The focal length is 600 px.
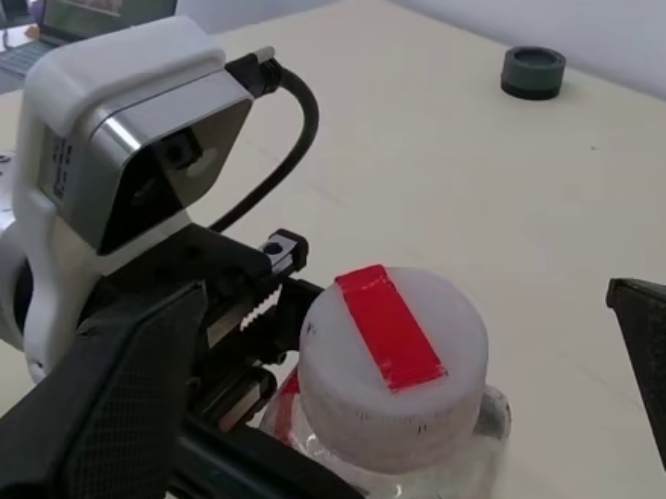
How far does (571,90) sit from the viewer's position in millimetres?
651

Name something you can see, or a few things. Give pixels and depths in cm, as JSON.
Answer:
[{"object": "white cap", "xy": [395, 364], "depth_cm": 12.0}]

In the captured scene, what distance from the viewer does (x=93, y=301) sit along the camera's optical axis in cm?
16.3

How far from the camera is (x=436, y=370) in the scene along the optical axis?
11.8 cm

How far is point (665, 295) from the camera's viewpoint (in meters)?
0.088

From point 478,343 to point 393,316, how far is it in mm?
19

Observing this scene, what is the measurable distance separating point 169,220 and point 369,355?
7.9 cm

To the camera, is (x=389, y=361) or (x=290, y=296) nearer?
(x=389, y=361)

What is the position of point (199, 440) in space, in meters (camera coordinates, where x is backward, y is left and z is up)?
(-0.138, 0.031, -0.044)

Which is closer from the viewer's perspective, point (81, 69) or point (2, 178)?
point (81, 69)

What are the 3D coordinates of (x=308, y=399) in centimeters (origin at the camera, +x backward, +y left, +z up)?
(-12.8, 0.5, -3.2)

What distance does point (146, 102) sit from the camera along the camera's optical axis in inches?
4.82

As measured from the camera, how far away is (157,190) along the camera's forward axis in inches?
5.51

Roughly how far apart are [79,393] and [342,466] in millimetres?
77

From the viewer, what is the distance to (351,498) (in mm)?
122

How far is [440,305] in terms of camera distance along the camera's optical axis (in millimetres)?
132

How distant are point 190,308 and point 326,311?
0.147ft

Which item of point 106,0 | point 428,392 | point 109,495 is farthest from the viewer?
point 106,0
